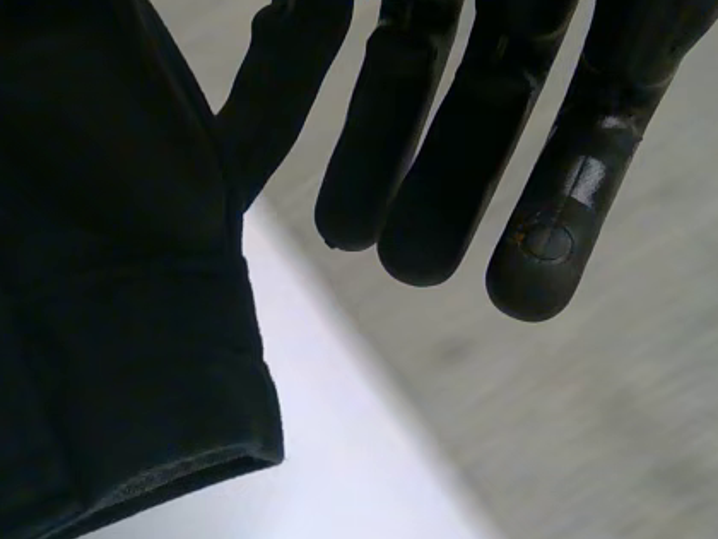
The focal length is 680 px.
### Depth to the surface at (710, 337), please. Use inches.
20.7

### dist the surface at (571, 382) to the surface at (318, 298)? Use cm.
23.4

